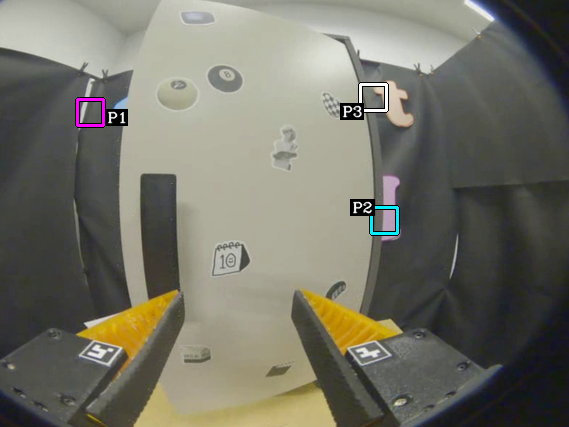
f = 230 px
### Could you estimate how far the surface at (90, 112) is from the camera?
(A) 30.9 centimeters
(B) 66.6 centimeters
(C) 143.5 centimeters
B

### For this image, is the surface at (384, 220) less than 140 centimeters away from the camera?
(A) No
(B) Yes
B

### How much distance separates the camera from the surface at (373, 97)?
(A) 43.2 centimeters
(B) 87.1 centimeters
B

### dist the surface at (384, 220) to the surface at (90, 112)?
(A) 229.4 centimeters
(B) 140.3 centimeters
B

